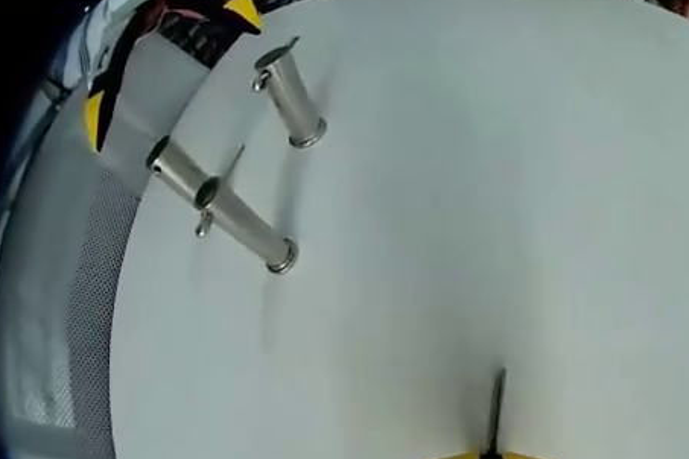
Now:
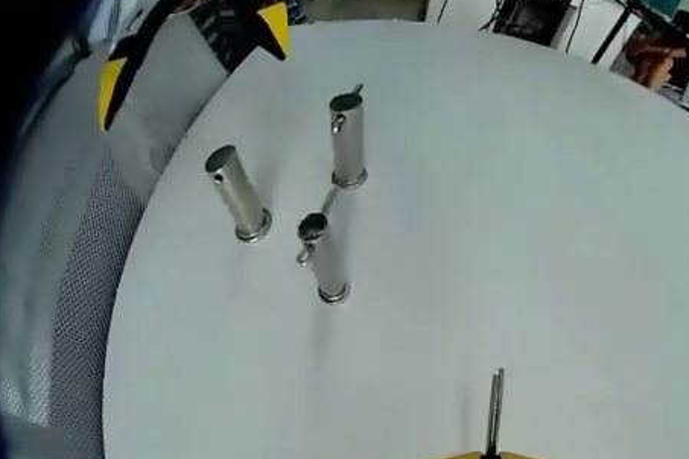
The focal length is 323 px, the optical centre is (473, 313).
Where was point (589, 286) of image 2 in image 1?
[612, 220]
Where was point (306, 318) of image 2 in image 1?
[259, 295]
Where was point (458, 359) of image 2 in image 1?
[423, 327]
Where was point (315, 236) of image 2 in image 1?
[209, 201]
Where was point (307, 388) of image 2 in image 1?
[259, 370]
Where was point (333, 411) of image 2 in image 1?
[283, 395]
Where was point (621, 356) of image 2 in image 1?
[661, 314]
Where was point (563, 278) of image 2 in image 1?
[574, 211]
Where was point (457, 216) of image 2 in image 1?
[428, 151]
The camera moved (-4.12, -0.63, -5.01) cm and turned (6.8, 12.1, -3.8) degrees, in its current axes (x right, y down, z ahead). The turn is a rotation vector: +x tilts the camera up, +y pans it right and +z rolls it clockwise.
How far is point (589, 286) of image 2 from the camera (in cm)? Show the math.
In image 1: (612, 220)
Lens distortion: too large to triangulate
Depth by eye ~ 21.6 cm
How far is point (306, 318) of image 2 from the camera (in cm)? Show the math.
In image 1: (259, 295)
Lens distortion: too large to triangulate
Depth by eye ~ 16.0 cm
